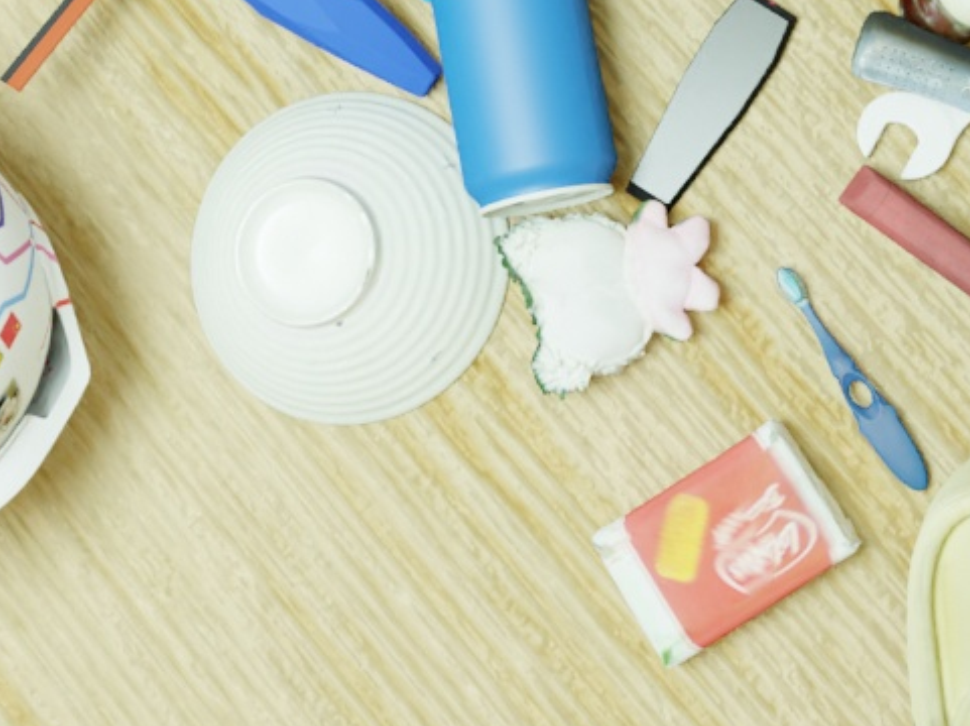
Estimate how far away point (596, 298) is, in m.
0.92
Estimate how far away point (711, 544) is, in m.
0.90
